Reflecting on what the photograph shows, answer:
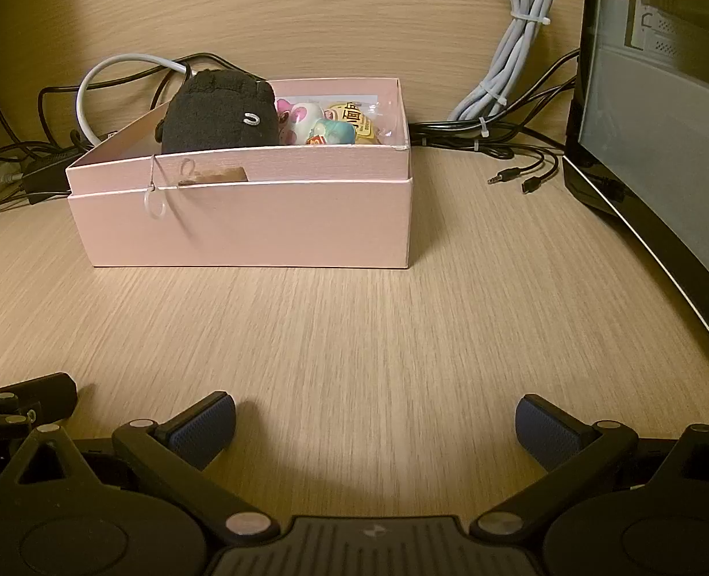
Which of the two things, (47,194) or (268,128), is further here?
(47,194)

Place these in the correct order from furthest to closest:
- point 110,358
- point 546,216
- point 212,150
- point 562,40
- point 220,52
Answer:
point 220,52 > point 562,40 > point 546,216 > point 212,150 > point 110,358

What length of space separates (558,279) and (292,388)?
0.15 meters

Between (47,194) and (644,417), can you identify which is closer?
(644,417)

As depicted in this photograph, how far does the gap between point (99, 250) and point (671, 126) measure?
34.0cm

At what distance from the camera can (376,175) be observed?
0.20 metres

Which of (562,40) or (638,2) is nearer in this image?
(638,2)

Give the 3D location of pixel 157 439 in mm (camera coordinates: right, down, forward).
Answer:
(-45, 34, 87)

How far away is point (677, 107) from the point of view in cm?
17.0

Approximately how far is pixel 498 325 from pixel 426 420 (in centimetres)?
6.4

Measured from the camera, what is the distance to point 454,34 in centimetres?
33.5

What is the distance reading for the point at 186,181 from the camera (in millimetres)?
203

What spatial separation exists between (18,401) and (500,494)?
170 mm

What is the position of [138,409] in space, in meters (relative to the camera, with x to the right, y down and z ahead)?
(-0.089, 0.049, 0.156)

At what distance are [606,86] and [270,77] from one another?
0.961ft

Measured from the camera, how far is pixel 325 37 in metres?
0.35

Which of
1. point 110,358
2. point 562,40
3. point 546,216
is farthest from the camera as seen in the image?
point 562,40

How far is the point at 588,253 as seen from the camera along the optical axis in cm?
23.9

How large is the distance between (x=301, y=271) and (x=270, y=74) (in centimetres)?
24.6

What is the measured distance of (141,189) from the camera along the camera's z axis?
206 mm

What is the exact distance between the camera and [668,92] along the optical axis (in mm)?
176

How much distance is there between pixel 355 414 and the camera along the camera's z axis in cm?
15.5

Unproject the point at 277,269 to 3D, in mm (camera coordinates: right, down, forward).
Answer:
(-42, -10, 231)
